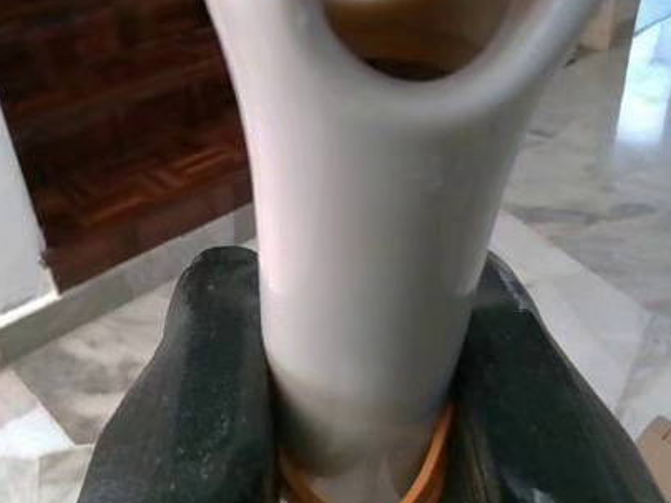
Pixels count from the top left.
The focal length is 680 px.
The spot at pixel (377, 100) from the spot at pixel (666, 354), distance? In cm, please.
Roughly 130.2cm.
Between the spot at pixel (666, 354) and the spot at pixel (377, 100), which is further from where the shot was taken?
The spot at pixel (666, 354).
At what distance from the camera does the spot at pixel (397, 392) appear? In cm, please.
Roughly 6.5cm.
Compute the depth of the spot at pixel (426, 447) in camera coordinates. In cm, please.
Roughly 7.2cm.
How far back from the lens is the spot at pixel (392, 372)? In cm, please.
Roughly 6.3cm.
